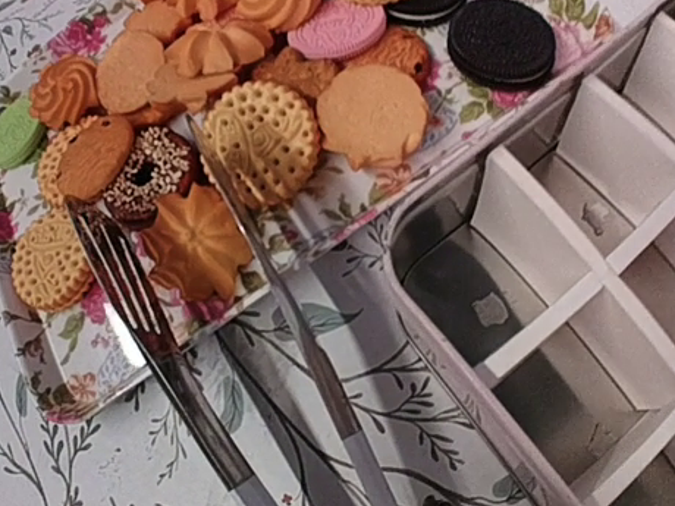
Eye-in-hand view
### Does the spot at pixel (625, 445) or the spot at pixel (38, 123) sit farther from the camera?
As for the spot at pixel (625, 445) and the spot at pixel (38, 123), the farther away is the spot at pixel (38, 123).

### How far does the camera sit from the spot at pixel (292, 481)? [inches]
From the lens, the spot at pixel (292, 481) is about 6.3 inches away.

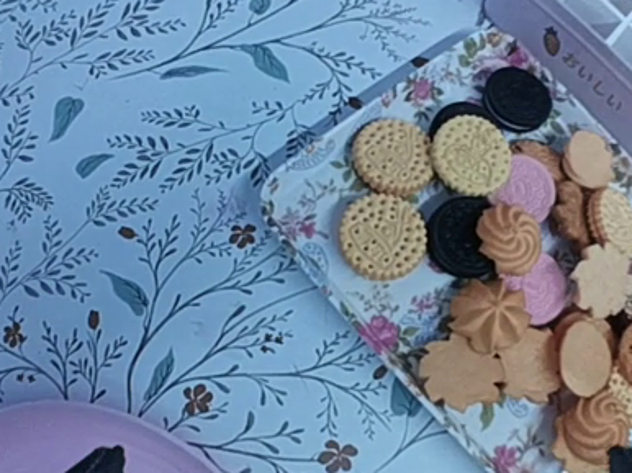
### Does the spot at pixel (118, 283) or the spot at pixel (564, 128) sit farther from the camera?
As for the spot at pixel (118, 283) and the spot at pixel (564, 128), the farther away is the spot at pixel (564, 128).

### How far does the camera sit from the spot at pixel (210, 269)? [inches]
From the lens, the spot at pixel (210, 269) is about 11.5 inches away.

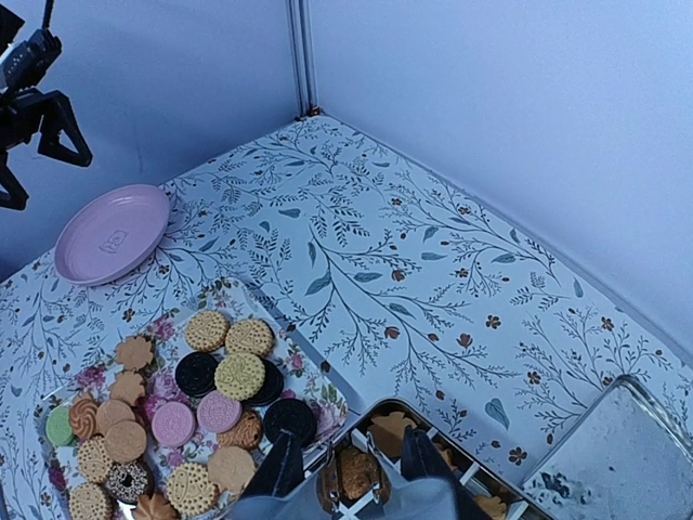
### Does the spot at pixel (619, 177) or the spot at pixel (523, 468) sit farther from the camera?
As for the spot at pixel (619, 177) and the spot at pixel (523, 468), the farther away is the spot at pixel (619, 177).

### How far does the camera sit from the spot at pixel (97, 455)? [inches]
From the lens, the spot at pixel (97, 455) is about 10.1 inches away.

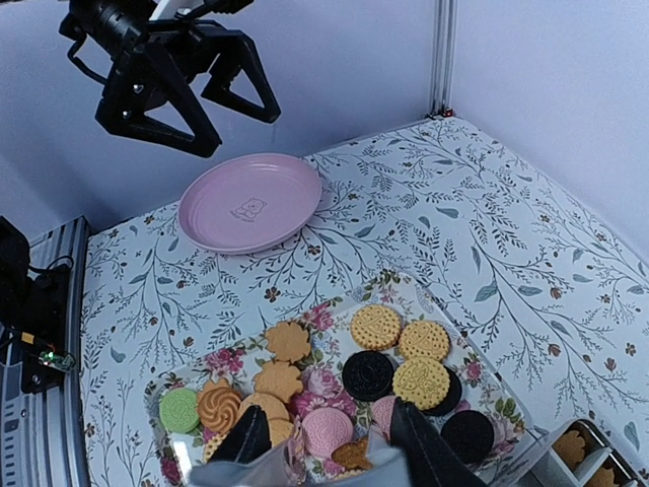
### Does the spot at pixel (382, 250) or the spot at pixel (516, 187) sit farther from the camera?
As for the spot at pixel (382, 250) and the spot at pixel (516, 187), the farther away is the spot at pixel (516, 187).

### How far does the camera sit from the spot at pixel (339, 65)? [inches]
From the lens, the spot at pixel (339, 65) is about 21.2 inches away.

